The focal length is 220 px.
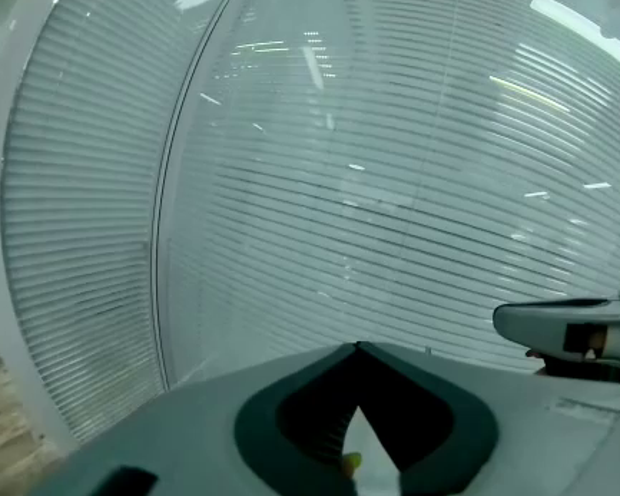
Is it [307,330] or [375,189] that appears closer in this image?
[375,189]

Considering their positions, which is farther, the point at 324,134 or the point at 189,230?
the point at 189,230

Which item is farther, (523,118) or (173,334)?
(173,334)

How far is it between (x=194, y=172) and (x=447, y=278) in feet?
2.085

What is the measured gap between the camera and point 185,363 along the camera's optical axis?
2.118 ft

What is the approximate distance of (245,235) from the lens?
49.0 centimetres

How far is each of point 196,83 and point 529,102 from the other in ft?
2.600

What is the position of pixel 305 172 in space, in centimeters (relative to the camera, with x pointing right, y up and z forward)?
(-1.1, 14.9, 41.7)

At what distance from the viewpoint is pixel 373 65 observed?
0.333 metres

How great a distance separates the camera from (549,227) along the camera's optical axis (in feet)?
0.809

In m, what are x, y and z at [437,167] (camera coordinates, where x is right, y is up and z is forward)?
(0.220, 0.144, 0.321)

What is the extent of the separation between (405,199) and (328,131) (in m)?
0.201

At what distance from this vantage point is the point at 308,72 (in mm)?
385

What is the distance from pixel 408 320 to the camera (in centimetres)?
37.8

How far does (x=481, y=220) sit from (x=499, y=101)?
233mm

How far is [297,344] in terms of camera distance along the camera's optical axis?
48.0 centimetres

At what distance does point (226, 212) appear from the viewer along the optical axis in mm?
502

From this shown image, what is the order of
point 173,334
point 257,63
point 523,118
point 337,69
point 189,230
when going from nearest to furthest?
1. point 523,118
2. point 337,69
3. point 257,63
4. point 189,230
5. point 173,334

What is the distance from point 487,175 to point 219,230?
579 mm

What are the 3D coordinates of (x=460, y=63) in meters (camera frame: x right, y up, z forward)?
(0.269, 0.354, 0.266)

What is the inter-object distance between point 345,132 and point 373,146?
0.061 metres

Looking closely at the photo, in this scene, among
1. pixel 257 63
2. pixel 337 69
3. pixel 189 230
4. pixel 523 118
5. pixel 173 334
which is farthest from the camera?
pixel 173 334

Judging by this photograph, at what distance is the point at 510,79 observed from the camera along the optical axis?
23.0cm
